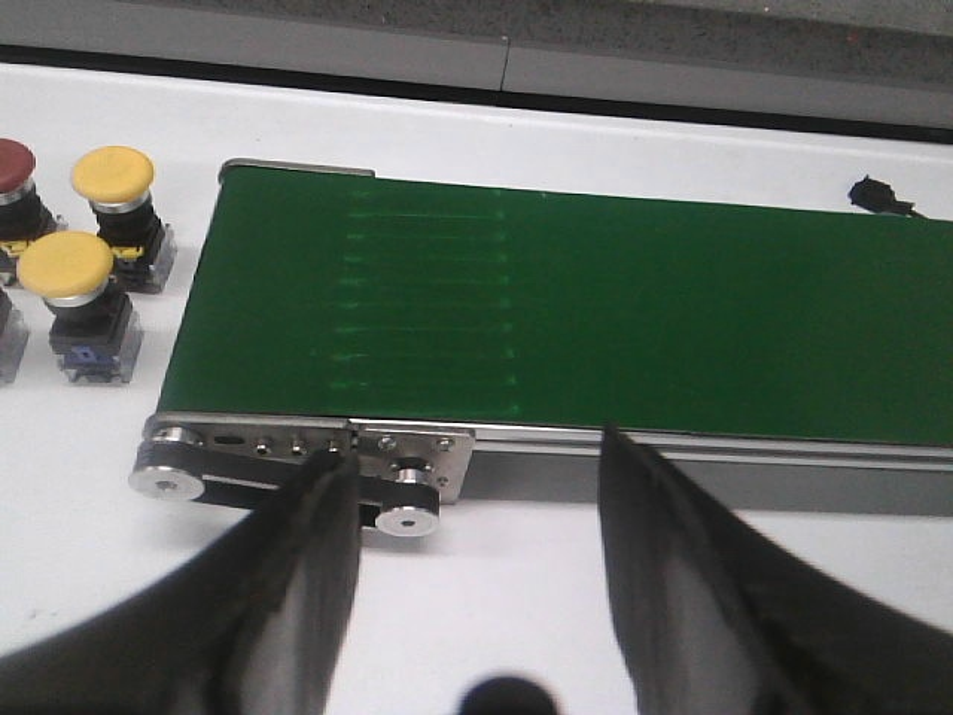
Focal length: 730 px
### does the gripper need to shift left to line up with the red cap
Yes or no?
yes

### How far apart are the fingertips and the yellow button near 113,175? No need to be exact.
33 centimetres

### How far is the red cap beyond where the jaws currently end, along the gripper axis? No need to be exact.
28 centimetres

